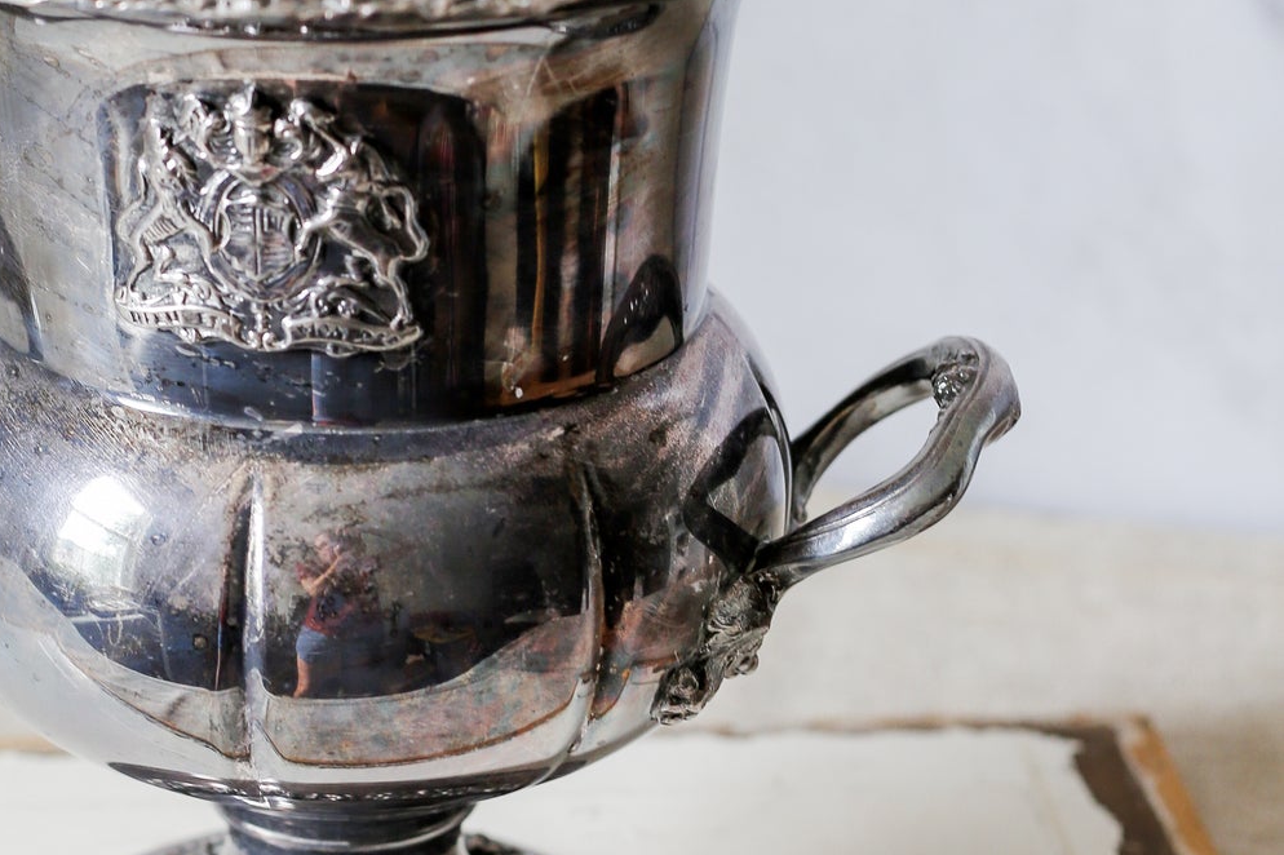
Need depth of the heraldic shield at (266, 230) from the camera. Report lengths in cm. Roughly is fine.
72 cm
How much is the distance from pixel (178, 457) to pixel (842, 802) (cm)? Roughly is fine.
25 cm
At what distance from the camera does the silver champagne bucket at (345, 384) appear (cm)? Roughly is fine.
74 cm
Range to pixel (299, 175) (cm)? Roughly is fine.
72 cm
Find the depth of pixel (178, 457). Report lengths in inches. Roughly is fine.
29 in
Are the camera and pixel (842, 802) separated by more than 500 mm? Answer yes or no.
yes
